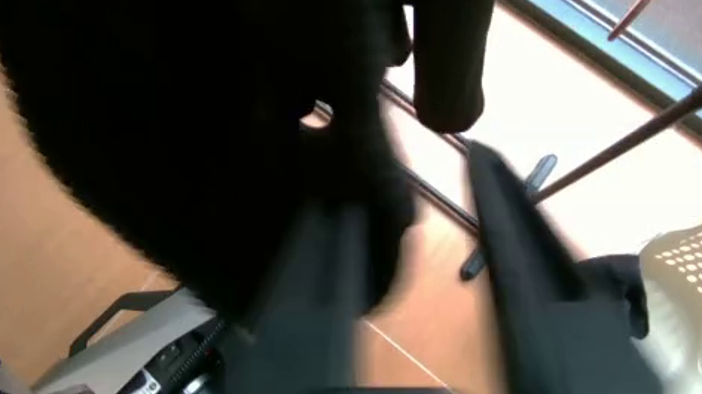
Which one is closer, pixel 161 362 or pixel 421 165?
pixel 161 362

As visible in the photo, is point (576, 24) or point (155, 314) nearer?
point (155, 314)

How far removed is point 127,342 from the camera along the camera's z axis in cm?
90.5

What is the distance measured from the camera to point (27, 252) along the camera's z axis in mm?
1200

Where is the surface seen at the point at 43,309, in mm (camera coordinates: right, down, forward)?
(-705, 259, 1170)

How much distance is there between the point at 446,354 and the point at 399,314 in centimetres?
14.4

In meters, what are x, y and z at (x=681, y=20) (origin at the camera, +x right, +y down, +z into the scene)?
(0.795, -0.424, 1.090)

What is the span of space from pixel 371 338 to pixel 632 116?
0.894 metres

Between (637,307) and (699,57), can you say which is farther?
(699,57)

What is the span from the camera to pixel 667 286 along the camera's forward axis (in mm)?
1121

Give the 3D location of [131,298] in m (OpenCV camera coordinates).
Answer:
(-0.417, 0.193, 0.964)

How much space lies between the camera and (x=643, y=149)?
4.015 feet

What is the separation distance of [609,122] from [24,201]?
1496mm

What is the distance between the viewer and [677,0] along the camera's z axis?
1.056 m

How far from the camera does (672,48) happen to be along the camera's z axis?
117.0 cm

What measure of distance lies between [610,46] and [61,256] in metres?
1.469

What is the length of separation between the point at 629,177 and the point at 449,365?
665 millimetres

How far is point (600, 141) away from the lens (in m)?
1.230

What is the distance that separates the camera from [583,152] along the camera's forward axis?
4.021 feet

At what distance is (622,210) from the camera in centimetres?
119.7

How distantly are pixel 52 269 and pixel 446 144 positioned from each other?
0.999m
